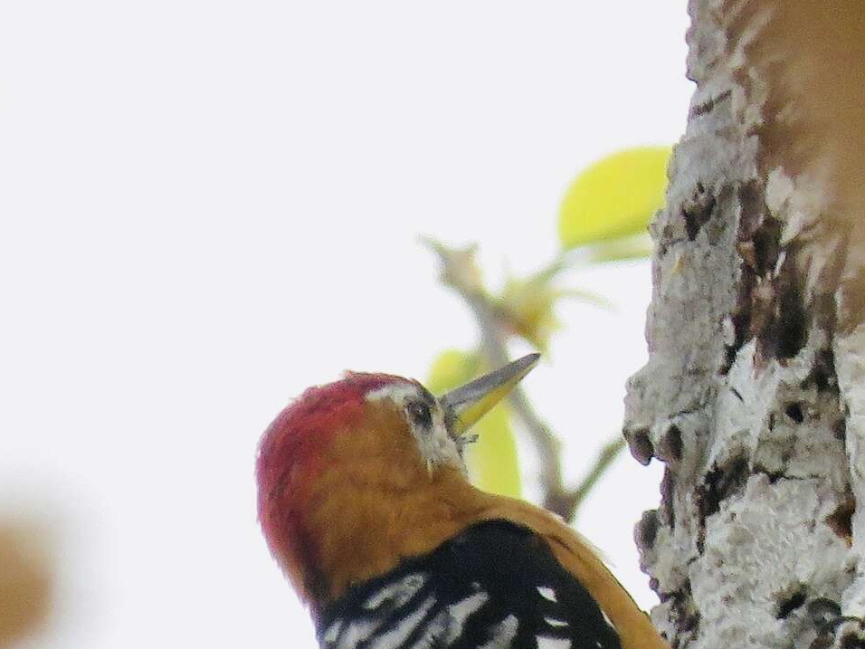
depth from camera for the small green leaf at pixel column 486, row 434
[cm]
62.4 cm
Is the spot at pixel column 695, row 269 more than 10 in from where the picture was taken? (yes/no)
Yes
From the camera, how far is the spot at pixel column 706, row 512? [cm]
52.5 cm
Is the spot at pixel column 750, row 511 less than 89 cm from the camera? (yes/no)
Yes
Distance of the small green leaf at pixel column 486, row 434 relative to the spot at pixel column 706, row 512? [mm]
108 mm
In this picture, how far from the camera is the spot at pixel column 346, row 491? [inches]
23.2 in
